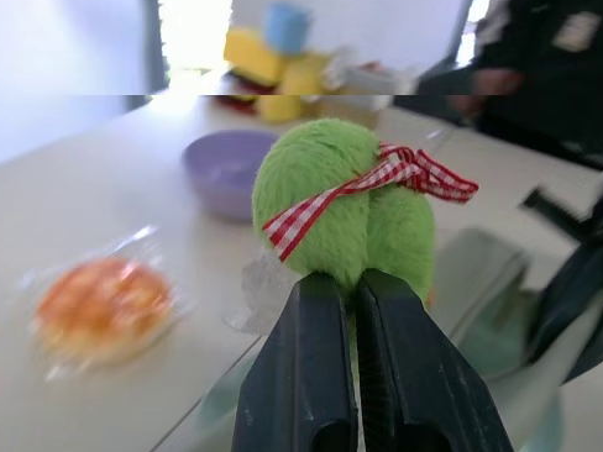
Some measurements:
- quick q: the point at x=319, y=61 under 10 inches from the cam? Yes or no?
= No.
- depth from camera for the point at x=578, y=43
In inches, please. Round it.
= 35
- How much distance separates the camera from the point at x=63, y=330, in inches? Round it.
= 14
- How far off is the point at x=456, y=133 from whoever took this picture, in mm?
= 805
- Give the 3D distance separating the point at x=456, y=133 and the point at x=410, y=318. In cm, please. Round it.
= 79
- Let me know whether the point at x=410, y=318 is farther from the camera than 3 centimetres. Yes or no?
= Yes.
